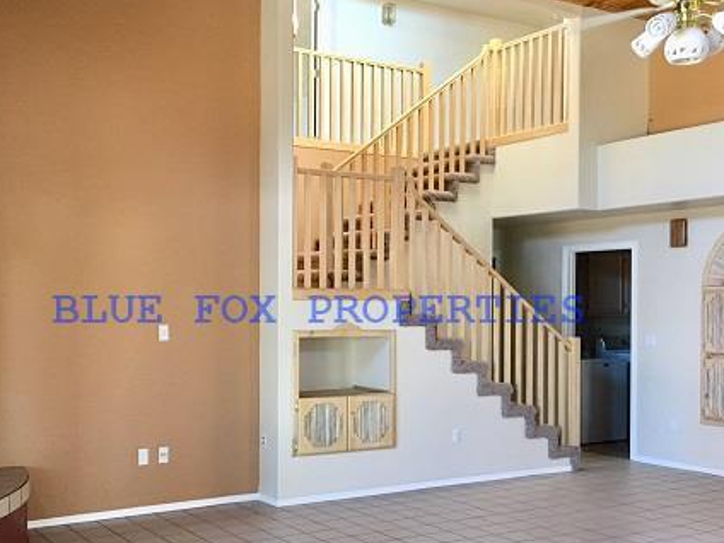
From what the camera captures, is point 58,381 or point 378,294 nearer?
point 58,381

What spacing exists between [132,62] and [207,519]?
314 centimetres

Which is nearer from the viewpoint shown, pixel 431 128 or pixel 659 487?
pixel 659 487

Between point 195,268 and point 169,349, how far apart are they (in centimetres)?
60

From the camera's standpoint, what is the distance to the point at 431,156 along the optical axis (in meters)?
8.74

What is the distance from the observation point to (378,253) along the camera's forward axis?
6.86 m

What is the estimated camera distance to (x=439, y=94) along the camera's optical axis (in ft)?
29.0

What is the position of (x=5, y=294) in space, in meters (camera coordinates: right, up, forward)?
(-2.25, -0.14, 5.30)

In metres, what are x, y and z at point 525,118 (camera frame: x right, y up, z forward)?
(1.57, 1.47, 8.45)

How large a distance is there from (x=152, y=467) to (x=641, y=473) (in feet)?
14.3

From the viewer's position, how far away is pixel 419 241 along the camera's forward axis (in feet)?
23.9

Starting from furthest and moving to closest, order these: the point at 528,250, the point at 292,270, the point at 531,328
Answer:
the point at 528,250, the point at 531,328, the point at 292,270

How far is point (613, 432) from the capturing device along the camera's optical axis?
31.1ft

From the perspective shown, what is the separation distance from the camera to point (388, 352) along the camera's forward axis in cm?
679

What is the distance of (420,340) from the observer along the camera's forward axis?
6895 mm

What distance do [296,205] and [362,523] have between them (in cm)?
237

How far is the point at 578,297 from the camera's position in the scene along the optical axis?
937 cm

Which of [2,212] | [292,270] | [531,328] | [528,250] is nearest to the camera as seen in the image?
[2,212]

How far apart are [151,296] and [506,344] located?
3.17 m

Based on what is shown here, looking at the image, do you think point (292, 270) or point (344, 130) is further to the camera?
point (344, 130)

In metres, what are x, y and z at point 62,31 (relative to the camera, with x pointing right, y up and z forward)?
(-1.95, 1.56, 5.55)

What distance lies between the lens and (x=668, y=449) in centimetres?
809

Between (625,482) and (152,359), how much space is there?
409 cm
